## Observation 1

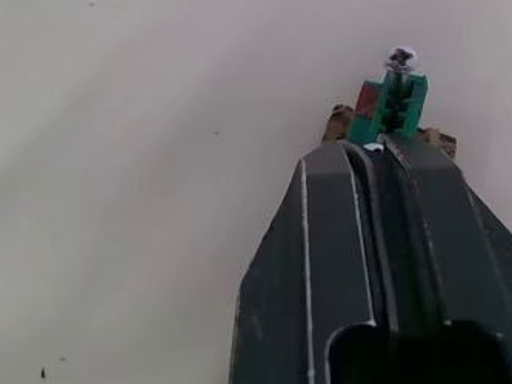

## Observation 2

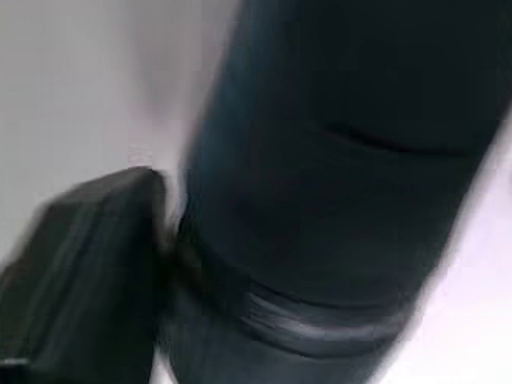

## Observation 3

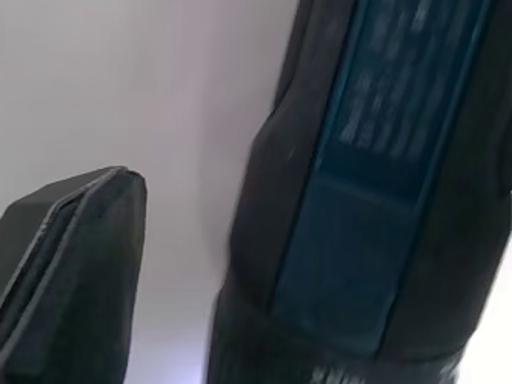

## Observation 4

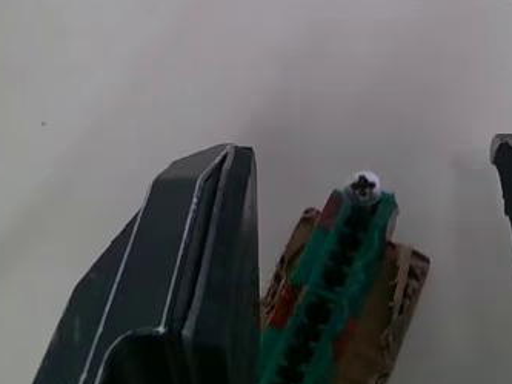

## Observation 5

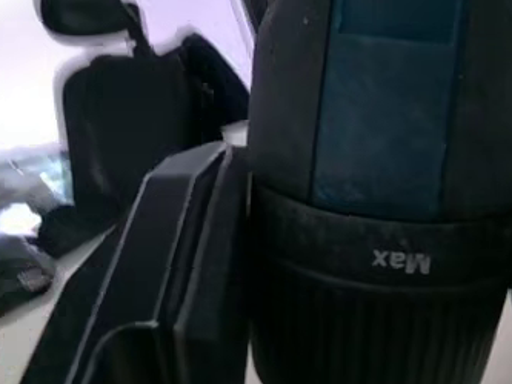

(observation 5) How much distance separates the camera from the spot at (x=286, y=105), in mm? 75 mm
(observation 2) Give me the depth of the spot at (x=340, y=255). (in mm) 75 mm
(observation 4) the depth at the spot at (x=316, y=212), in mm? 114 mm
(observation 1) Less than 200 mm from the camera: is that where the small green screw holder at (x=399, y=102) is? Yes
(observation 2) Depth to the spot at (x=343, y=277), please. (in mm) 76 mm
